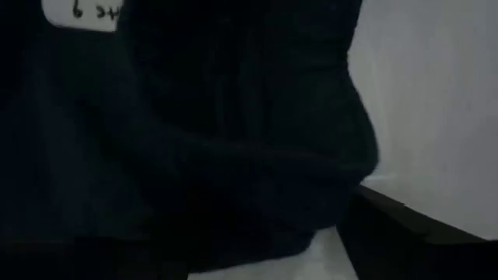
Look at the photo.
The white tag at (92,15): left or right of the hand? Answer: left
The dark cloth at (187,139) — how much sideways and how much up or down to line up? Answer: 3.8 centimeters to the left, then 1.8 centimeters up
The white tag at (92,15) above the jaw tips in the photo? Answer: yes
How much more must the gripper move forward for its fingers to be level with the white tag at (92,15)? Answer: about 4.6 centimeters
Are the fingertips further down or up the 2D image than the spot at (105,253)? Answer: up
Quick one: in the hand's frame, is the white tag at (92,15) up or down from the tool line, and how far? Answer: 7.3 centimeters up
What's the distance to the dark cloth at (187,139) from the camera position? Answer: about 11.2 centimeters
